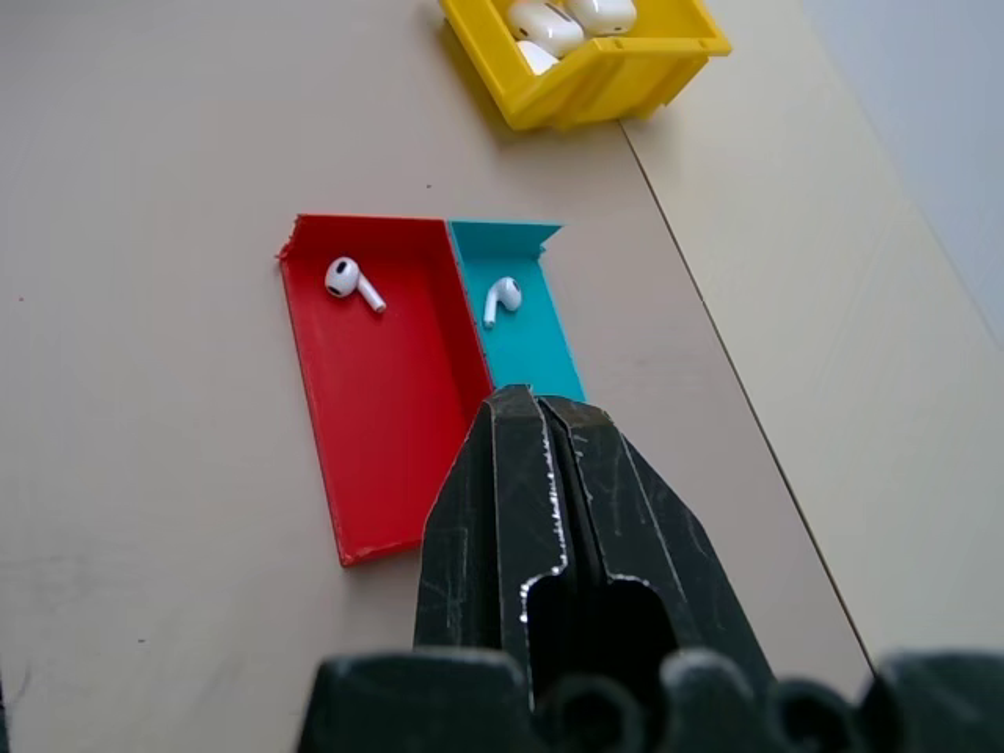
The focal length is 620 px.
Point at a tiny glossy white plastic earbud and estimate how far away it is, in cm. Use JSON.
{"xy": [342, 278], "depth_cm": 28.1}
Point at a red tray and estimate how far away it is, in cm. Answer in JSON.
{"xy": [396, 380], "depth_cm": 28.5}
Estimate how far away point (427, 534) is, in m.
0.065
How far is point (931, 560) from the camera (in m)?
0.416
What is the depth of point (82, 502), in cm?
21.2
